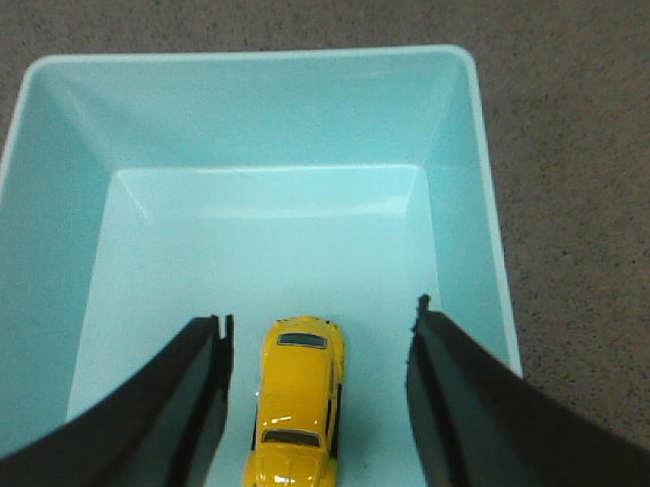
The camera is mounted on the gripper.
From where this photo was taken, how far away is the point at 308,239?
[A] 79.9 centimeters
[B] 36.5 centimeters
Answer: B
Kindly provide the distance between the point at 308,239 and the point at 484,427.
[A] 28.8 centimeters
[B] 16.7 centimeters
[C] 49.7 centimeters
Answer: A
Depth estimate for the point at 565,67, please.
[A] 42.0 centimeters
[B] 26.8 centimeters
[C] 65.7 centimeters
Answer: A
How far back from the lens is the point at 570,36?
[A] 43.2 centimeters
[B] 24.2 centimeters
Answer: A
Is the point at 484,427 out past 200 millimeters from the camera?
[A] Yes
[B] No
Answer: B
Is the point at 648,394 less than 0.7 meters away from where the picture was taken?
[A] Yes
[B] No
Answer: A
